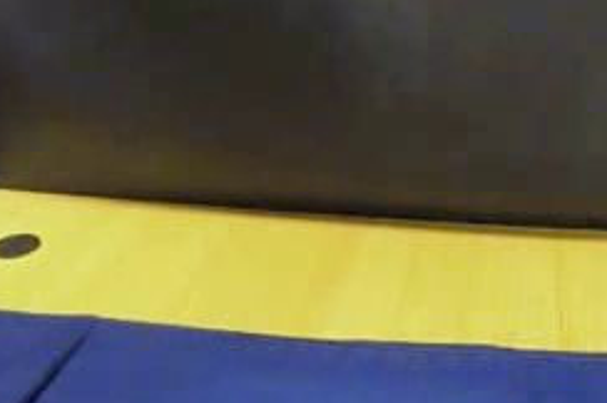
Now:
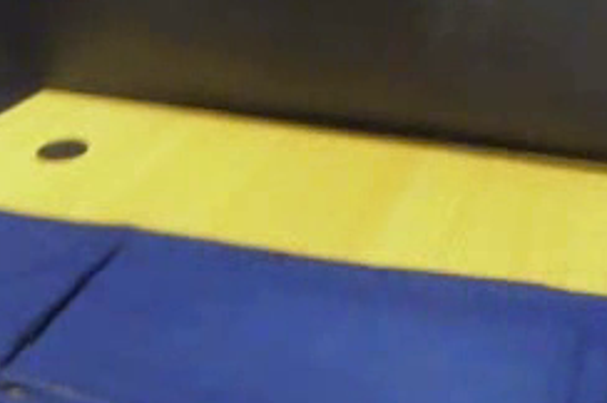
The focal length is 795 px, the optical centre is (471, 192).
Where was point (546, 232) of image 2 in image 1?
[490, 294]
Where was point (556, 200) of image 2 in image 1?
[496, 262]
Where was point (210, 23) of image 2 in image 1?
[150, 112]
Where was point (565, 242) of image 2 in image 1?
[510, 302]
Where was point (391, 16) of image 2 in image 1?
[325, 97]
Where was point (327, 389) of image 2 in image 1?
out of view
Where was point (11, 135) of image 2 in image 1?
out of view
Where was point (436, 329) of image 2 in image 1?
[398, 394]
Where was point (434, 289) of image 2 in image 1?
[390, 356]
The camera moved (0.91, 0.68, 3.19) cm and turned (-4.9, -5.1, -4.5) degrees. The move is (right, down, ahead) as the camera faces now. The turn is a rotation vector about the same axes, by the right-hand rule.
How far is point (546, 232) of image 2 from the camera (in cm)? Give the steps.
Match in image 1: (490, 294)
Lens distortion: too large to triangulate
Estimated depth ≈ 61.7 cm
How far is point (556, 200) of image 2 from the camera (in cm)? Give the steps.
Match in image 1: (496, 262)
Lens distortion: too large to triangulate
Estimated depth ≈ 66.6 cm
